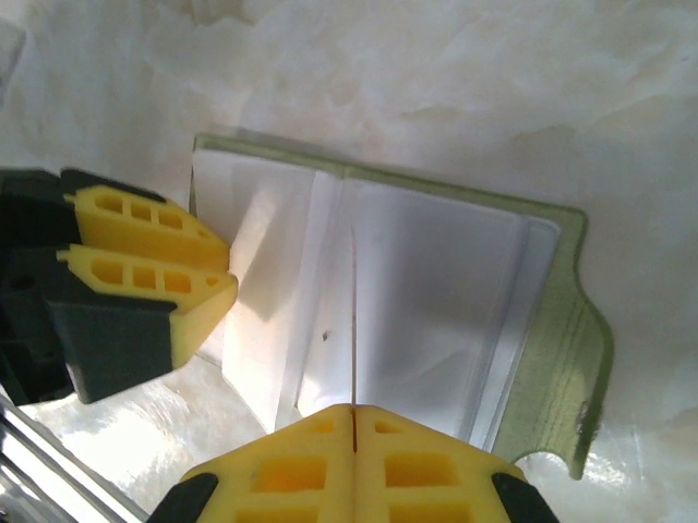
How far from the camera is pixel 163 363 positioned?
0.524 feet

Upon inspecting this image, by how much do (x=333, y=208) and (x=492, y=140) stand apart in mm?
60

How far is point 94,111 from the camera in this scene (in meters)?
0.234

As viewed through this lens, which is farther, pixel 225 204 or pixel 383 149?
pixel 225 204

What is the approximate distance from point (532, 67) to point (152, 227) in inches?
5.80

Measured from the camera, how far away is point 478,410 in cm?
14.9

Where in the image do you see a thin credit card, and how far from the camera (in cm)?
[354,317], 15.8 cm

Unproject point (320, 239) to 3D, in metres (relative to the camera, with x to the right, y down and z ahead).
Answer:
(-0.011, -0.010, 0.163)

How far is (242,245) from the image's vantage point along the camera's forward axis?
184 mm

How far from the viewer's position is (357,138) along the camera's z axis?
0.163 meters

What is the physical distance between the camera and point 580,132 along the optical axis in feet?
0.424

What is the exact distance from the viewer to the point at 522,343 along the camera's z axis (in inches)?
5.46

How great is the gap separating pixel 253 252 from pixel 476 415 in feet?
0.351

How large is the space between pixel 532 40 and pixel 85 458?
325 mm

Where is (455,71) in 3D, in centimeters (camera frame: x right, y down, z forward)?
(3.6, -6.6, 14.5)

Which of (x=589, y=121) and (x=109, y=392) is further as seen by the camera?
(x=109, y=392)

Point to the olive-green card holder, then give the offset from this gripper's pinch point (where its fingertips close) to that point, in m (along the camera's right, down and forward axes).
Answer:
[557,327], offset (0.065, -0.016, 0.041)

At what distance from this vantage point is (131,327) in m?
0.141

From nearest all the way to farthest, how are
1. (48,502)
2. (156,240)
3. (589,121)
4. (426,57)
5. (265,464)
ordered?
1. (265,464)
2. (589,121)
3. (426,57)
4. (156,240)
5. (48,502)
